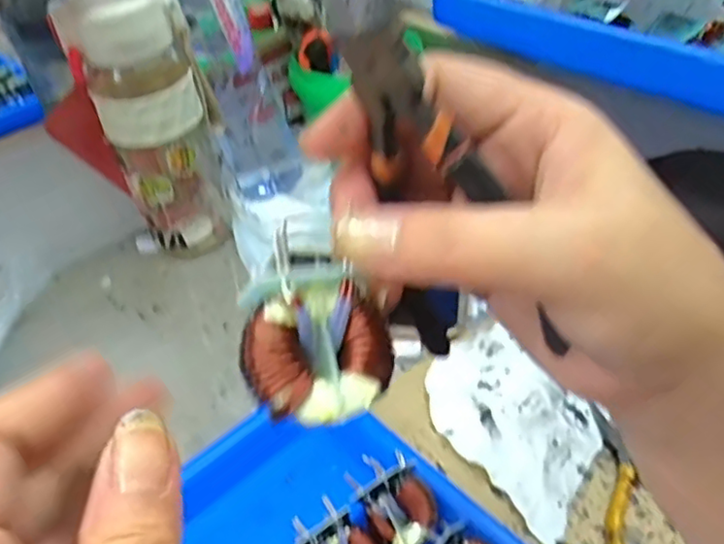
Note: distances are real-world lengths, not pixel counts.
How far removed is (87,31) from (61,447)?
14.60 inches

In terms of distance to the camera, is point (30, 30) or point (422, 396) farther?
point (30, 30)

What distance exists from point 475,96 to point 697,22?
2.278ft

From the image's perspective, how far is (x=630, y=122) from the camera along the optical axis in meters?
0.51

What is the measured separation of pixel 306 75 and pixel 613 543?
44.0cm

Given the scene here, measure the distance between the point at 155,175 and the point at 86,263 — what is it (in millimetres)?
125

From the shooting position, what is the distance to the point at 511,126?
182 mm

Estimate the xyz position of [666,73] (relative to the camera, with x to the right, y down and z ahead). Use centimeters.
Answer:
(19.8, -12.9, 42.2)

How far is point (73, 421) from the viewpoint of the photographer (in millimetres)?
168

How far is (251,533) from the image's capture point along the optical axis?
0.38 m

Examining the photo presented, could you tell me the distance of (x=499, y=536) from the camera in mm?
344

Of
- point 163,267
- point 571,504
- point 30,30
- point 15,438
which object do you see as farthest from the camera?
point 163,267

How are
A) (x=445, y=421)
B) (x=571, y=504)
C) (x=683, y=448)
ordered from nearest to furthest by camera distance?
(x=683, y=448)
(x=571, y=504)
(x=445, y=421)

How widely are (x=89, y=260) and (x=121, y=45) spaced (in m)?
0.21

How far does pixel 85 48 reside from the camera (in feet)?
1.49

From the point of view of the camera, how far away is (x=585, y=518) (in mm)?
374

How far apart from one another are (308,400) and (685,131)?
0.42 m

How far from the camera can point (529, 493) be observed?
385 millimetres

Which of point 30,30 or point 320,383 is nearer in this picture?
point 320,383

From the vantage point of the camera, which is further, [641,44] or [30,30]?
[30,30]

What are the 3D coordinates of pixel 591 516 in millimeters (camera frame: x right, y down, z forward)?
(132, 141, 373)

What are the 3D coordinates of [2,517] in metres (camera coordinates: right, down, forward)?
(-0.076, 0.052, 0.137)

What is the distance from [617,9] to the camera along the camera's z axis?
747mm
